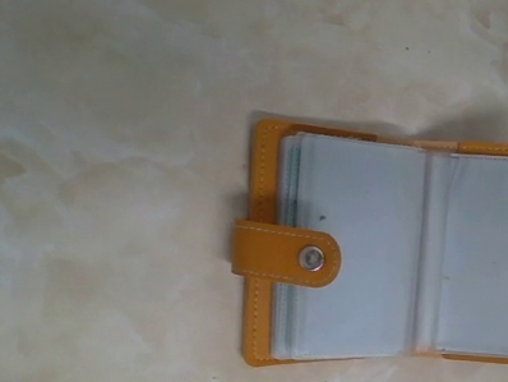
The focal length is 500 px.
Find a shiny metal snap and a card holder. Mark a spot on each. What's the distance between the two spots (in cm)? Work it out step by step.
Shiny metal snap: pixel (313, 259), depth ≈ 19.0 cm
Card holder: pixel (455, 235), depth ≈ 24.2 cm
Gap in the image plane ≈ 6.7 cm
Depth gap = 24.2 - 19.0 = 5.2 cm
Total distance = √(gap in the image plane² + depth gap²) = √(6.7² + 5.2²) = 8.5 cm
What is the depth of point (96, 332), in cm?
18.8
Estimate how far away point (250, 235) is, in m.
0.19
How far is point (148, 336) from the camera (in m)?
0.20
